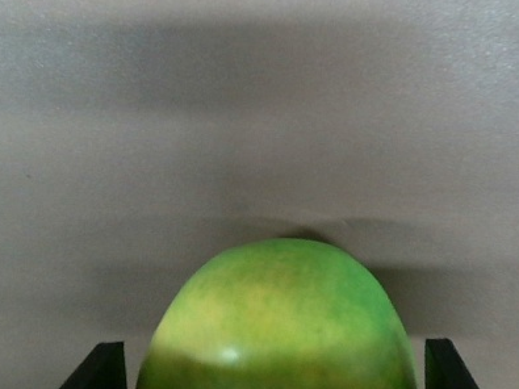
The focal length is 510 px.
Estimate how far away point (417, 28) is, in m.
0.162
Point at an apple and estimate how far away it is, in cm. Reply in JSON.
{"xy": [277, 367], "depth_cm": 12.1}
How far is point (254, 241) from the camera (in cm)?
18.4
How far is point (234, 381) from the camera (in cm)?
12.2
